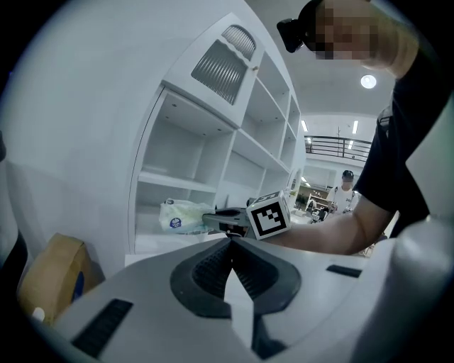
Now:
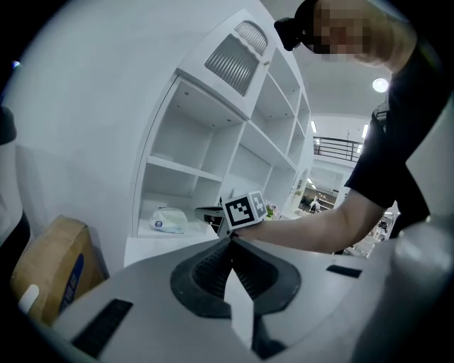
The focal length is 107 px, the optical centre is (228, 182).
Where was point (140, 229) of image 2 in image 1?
[137, 245]
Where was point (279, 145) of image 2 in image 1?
[271, 150]
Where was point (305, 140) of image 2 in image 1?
[296, 142]
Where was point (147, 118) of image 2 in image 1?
[135, 135]
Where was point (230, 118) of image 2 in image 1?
[221, 127]
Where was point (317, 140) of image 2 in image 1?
[308, 139]
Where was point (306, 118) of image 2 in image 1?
[296, 119]
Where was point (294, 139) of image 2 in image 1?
[285, 142]
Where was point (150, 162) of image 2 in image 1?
[142, 180]
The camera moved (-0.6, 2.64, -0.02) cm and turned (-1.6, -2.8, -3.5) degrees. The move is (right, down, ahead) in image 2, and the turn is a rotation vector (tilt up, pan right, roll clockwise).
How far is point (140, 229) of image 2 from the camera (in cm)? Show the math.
Same point in image 1: (137, 245)
Lens distortion: too large to triangulate
Depth ~ 28.8 cm
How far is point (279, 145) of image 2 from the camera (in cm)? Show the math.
Same point in image 1: (271, 150)
Lens distortion: small
Without the rotation = (271, 150) rotated by (1.6, 2.8, 3.5) degrees = (280, 149)
Shift in y = 149 - 145 = 4 px, too small to triangulate
Depth ~ 67.7 cm
